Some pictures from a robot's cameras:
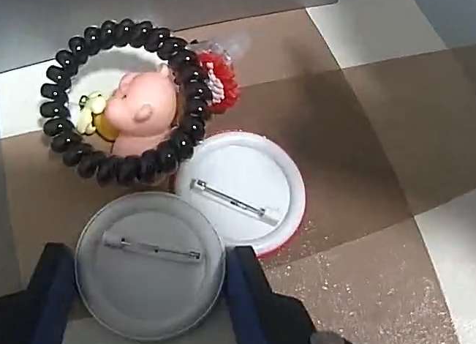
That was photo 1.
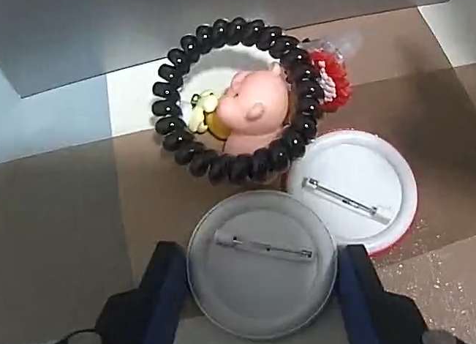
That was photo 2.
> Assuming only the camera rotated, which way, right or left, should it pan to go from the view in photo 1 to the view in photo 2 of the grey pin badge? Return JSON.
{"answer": "left"}
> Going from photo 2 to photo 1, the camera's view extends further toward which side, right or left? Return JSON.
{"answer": "right"}
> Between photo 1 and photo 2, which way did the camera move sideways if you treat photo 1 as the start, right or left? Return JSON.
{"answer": "left"}
